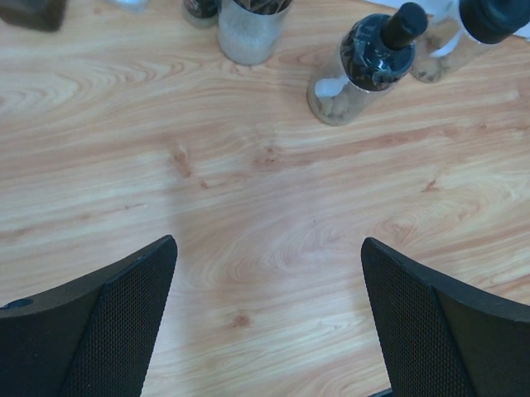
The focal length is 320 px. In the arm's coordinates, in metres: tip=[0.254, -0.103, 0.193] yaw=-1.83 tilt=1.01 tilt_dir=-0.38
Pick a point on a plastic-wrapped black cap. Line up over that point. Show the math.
Plastic-wrapped black cap: at (407, 24)
Where the gripper would land: (236, 244)
Error right in the image ≈ 0.104 m
Error up in the image ≈ 0.153 m
Image right, in the arm's axes = (cos(yaw), sin(yaw)) = (cos(-1.83), sin(-1.83)) = (-0.256, -0.967)
Image up, in the arm's axes = (-sin(yaw), cos(yaw)) = (0.967, -0.256)
Move = error right × image right + error up × image up = 0.104 × (-0.256, -0.967) + 0.153 × (0.967, -0.256) = (0.121, -0.140) m
Goal = tip + move = (0.254, -0.103) + (0.121, -0.140) = (0.375, -0.243) m
Distance to move = √(0.121² + (-0.140)²) = 0.185 m
Already lined up (within 0.02 m)? 0.185 ≥ 0.02, so no
